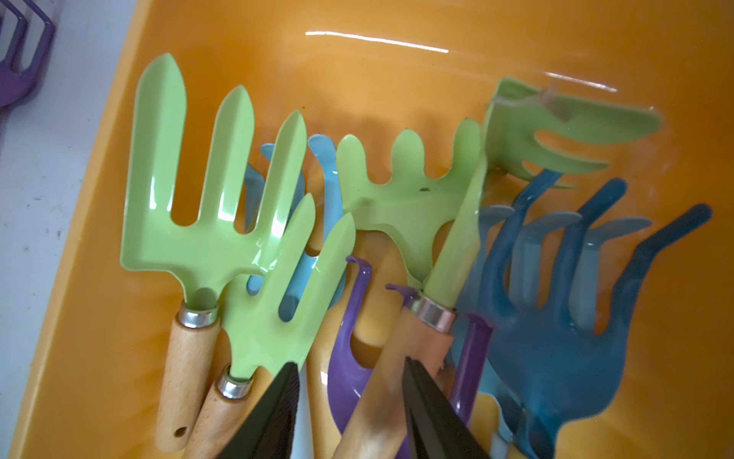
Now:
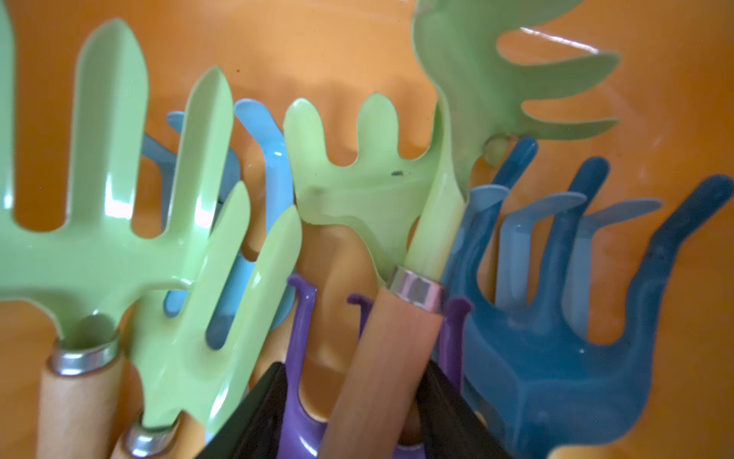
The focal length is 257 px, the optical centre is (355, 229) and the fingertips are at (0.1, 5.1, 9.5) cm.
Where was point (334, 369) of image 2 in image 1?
[374, 343]
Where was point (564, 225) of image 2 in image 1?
[575, 234]
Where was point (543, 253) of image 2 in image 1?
[553, 262]
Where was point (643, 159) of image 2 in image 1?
[653, 181]
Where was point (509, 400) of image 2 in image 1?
[518, 381]
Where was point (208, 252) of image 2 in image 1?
[281, 249]
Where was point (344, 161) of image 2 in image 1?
[381, 180]
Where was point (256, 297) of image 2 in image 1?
[317, 286]
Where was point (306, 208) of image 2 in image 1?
[356, 216]
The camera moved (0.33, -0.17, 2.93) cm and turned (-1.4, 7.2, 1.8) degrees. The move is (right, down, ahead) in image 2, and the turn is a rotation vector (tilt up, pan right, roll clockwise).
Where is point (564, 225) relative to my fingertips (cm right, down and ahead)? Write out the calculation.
Same point in image 1: (575, 234)
Lens distortion: small
Corrected for the turn = (575, 234) rotated by (1.4, -7.2, -1.8) degrees = (524, 222)
Disparity in x = 524 - 564 = -40 px
Pixels from centre = 524 - 355 = 169 px
Depth = (focal length × move right - pixels from centre × move ahead) / disparity = (257 × 0.33 - 169 × 2.93) / (-40) = (84.81 - 495.17) / (-40) = -410.36 / (-40) = 10.3 cm
Right of the camera = (x - centre x) × depth / focal length = (564 - 355) × 10.3 / 257 = 8.4 cm
Down from the camera = (y - centre y) × depth / focal length = (225 - 229) × 10.3 / 257 = -0.2 cm
Offset = (right, down, depth) - fingertips = (8.4, -0.2, 10.3) - (0.1, 5.1, 9.5) = (8.3, -5.3, 0.8) cm
Between the fingers? no
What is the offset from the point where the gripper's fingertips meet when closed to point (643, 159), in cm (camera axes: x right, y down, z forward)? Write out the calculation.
Same point in image 1: (653, 181)
Lens distortion: small
Corrected for the turn = (653, 181) rotated by (1.4, -7.2, -1.8) degrees = (586, 173)
Disparity in x = 586 - 643 = -57 px
Pixels from centre = 586 - 355 = 231 px
Depth = (focal length × move right - pixels from centre × move ahead) / disparity = (257 × 0.33 - 231 × 2.93) / (-57) = (84.81 - 676.83) / (-57) = -592.02 / (-57) = 10.4 cm
Right of the camera ≈ 11.7 cm
Down from the camera ≈ -2.6 cm
Offset = (right, down, depth) - fingertips = (11.7, -2.6, 10.4) - (0.1, 5.1, 9.5) = (11.6, -7.7, 0.9) cm
Between the fingers? no
